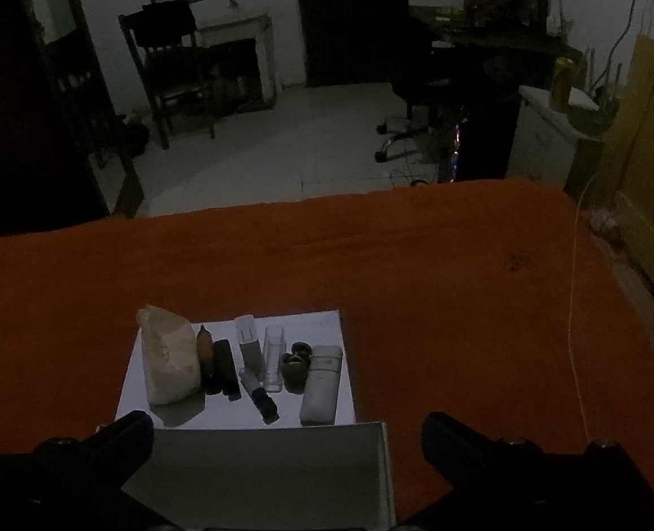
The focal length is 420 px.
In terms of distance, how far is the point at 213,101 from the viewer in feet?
9.858

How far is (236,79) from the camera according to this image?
300.9cm

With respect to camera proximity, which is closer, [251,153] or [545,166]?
[545,166]

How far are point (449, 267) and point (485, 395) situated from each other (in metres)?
0.289

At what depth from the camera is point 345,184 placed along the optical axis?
7.603 feet

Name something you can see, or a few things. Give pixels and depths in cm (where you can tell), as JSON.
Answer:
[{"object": "cream packet", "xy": [168, 355], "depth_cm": 61.8}, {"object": "brown bottle", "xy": [207, 353], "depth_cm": 63.7}, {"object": "clear tube", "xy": [273, 360]}, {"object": "white cable", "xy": [569, 330]}, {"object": "white sheet", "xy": [322, 326], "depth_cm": 70.3}, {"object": "empty grey box", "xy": [266, 477], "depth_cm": 53.1}]

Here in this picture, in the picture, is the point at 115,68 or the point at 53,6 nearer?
the point at 53,6

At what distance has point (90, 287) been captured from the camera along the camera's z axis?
0.855m

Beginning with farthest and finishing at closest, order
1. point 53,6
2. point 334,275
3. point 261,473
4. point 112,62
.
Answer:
point 112,62 → point 53,6 → point 334,275 → point 261,473

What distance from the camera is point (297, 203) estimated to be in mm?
1027

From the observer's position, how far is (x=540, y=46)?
1368mm

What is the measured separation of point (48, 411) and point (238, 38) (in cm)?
294.7

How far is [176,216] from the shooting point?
1036 millimetres

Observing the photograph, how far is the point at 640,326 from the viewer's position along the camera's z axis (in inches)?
26.82

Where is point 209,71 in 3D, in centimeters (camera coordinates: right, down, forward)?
(-85.3, -150.6, 289.5)

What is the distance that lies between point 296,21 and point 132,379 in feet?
10.424

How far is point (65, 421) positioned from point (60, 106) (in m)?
1.220

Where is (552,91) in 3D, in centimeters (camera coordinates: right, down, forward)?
(72.1, -57.6, 113.2)
